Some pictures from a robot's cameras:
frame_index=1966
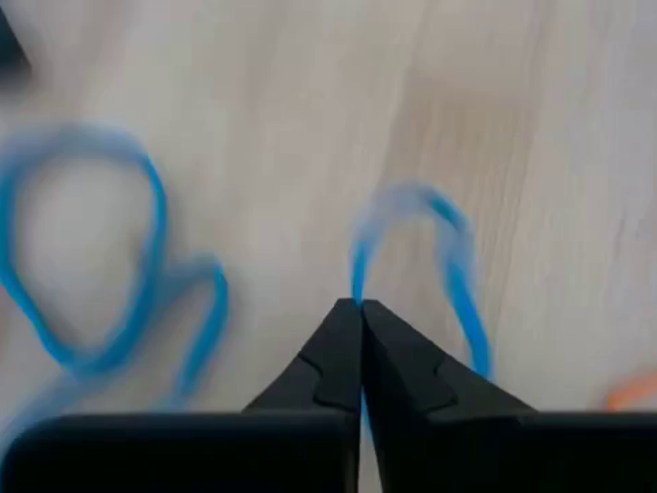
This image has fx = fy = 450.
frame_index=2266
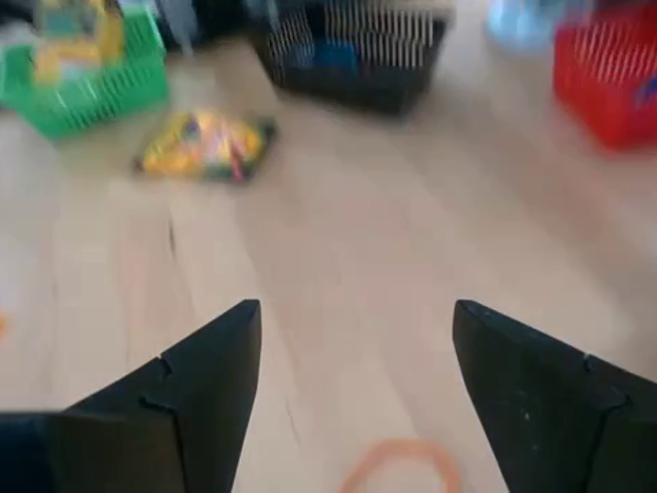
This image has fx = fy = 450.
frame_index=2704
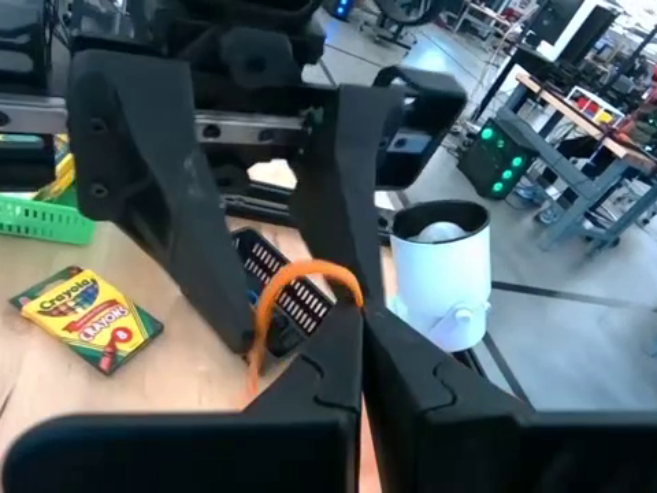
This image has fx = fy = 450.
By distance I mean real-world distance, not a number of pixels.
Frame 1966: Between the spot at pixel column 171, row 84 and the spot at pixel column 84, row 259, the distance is 6.1 cm.
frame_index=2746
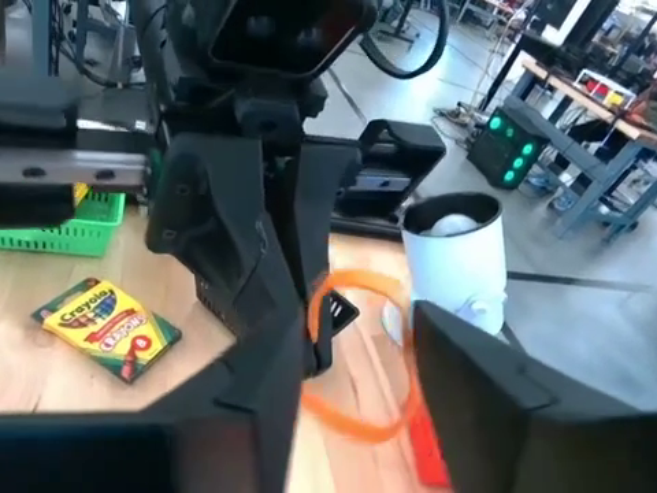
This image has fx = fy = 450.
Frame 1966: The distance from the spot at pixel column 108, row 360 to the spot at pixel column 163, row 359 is 1.4 cm.
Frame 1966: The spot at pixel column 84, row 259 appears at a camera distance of 12.7 cm.
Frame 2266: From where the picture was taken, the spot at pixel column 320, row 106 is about 41.5 cm away.
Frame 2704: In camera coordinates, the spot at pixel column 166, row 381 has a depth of 39.6 cm.
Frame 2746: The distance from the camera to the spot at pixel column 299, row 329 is 9.1 cm.
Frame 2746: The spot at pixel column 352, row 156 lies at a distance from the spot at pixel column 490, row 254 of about 33.9 cm.
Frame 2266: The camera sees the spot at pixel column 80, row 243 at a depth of 33.9 cm.
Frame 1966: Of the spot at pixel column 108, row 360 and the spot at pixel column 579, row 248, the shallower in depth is the spot at pixel column 108, row 360.
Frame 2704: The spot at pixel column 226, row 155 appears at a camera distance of 16.9 cm.
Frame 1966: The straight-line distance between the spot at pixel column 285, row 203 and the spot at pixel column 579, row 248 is 9.8 cm.
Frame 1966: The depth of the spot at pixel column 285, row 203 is 13.8 cm.
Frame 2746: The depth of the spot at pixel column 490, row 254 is 46.9 cm.
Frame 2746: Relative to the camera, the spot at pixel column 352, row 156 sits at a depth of 17.3 cm.
